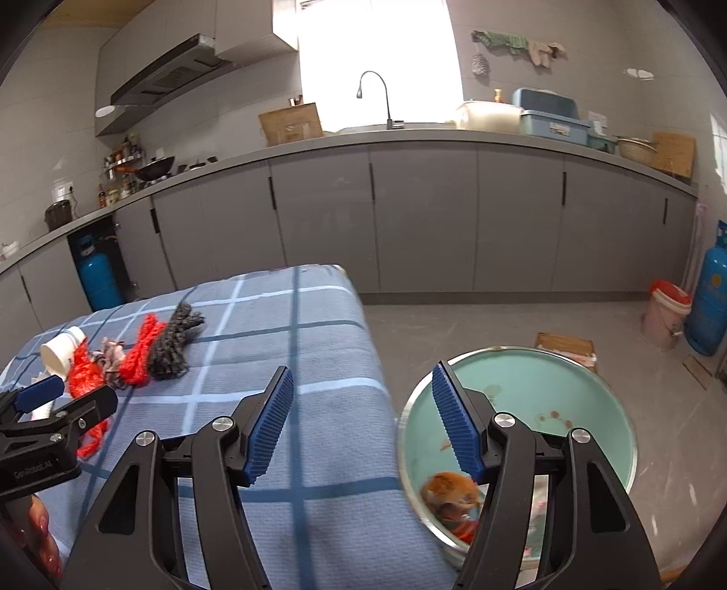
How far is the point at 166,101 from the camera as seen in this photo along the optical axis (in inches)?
53.68

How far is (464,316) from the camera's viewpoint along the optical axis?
3.873 ft

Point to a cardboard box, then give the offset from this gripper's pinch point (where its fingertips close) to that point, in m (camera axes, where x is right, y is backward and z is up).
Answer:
(566, 347), offset (0.620, -0.539, -0.113)

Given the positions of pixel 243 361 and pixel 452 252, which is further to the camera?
pixel 452 252

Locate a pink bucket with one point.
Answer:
(666, 313)

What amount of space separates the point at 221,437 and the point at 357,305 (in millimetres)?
339

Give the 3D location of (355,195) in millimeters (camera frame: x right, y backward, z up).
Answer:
(-17, -1074, 412)

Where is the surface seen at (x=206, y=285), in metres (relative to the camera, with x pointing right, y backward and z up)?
(-0.286, -0.470, 0.024)

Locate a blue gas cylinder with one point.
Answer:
[711, 300]

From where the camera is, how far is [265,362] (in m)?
0.277

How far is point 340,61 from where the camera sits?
1.211m

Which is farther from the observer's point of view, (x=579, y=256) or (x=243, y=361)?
(x=579, y=256)

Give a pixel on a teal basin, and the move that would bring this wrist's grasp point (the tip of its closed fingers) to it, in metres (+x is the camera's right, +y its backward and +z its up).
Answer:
(568, 390), offset (0.221, -0.097, -0.062)

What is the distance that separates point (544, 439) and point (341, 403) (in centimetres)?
17.8

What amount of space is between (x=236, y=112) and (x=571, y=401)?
6.778ft

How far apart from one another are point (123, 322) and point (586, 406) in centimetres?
68.0

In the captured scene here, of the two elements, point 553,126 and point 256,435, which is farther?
point 553,126

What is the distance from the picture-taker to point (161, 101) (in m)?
1.340

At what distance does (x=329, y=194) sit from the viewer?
42.83 inches

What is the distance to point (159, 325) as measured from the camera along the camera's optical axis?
0.307 metres

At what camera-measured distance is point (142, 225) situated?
127.9 centimetres
